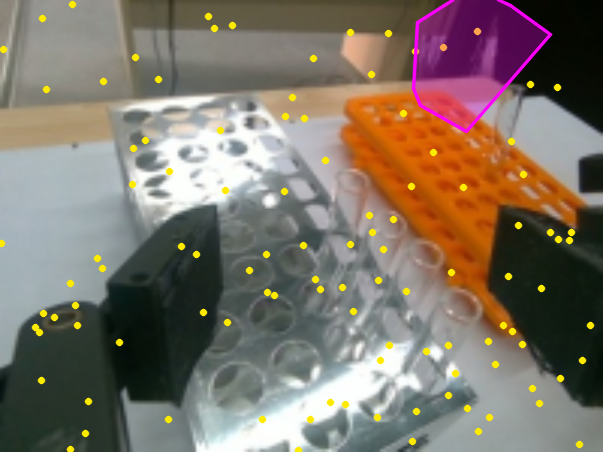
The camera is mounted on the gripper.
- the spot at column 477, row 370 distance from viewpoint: 24.8cm
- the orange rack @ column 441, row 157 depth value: 32.4cm
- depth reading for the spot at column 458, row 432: 21.9cm
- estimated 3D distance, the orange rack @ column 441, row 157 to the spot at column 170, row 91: 160.8cm
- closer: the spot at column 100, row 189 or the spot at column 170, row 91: The spot at column 100, row 189
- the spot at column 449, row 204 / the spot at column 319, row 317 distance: 15.5cm
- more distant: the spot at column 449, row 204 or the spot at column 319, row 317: The spot at column 449, row 204
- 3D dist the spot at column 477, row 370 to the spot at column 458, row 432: 4.4cm
